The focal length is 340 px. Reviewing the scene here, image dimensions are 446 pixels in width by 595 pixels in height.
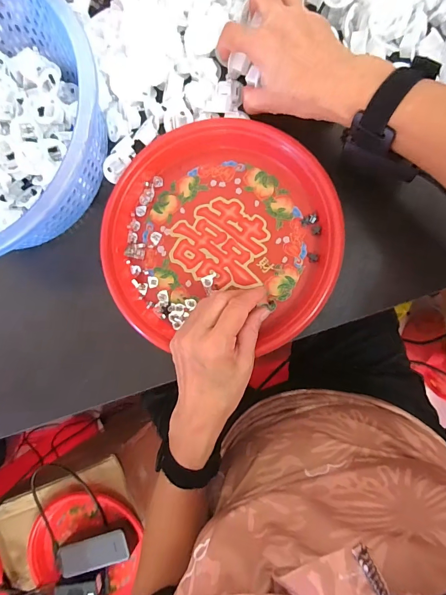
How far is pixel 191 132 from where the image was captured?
1.201 ft

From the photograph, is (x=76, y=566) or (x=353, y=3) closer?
(x=353, y=3)

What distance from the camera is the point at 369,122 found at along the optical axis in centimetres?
26.1

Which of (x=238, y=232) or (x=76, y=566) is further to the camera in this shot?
(x=76, y=566)

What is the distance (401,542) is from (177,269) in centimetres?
29.3

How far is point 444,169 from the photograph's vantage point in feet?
0.798

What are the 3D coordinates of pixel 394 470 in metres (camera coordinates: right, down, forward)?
(0.139, 0.141, 0.277)

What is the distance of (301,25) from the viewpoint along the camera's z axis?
0.286m

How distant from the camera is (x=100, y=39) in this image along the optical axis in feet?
1.221

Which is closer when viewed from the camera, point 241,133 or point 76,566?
point 241,133

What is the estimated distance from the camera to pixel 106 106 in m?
0.376

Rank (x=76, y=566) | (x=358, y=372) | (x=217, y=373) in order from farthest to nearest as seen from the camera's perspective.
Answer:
(x=76, y=566) > (x=358, y=372) > (x=217, y=373)

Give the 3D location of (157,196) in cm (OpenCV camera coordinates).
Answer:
(-7.4, -11.3, 38.2)

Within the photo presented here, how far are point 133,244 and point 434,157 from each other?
0.944 ft

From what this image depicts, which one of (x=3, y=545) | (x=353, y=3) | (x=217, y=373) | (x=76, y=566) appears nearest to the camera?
(x=217, y=373)

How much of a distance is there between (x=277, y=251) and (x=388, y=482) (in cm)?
22.6

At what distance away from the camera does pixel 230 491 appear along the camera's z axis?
0.359 m

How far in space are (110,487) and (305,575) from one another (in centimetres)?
55.1

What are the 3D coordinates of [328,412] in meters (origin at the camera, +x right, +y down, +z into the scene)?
(0.117, 0.128, 0.378)

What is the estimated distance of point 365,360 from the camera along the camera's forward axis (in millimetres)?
525

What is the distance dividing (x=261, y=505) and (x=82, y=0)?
565 millimetres

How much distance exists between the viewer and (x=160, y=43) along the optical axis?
1.174ft

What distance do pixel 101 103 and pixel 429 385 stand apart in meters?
0.961
